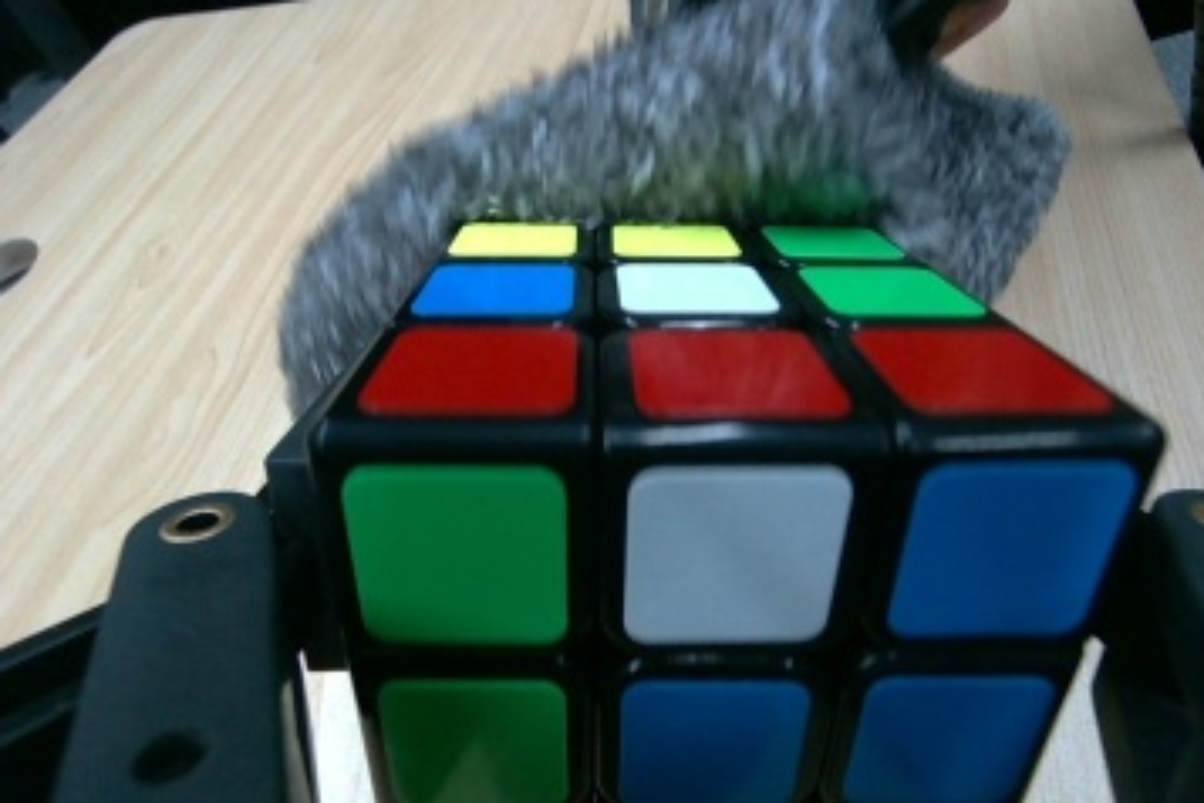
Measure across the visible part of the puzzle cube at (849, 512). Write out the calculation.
Actual size ≈ 6.7 cm
Edges: (335, 512), (1128, 512)
Size in the image = 1128 - 335 = 793 px
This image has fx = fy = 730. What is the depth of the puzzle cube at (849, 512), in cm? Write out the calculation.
Depth = focal length × actual size / size in the image = 730 × 6.7 / 793 = 6.2 cm
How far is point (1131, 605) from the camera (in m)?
0.069
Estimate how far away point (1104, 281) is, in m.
0.230
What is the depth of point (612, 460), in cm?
5.9
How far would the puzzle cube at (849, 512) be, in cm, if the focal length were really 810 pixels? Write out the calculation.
Depth = focal length × actual size / size in the image = 810 × 6.7 / 793 = 6.8 cm
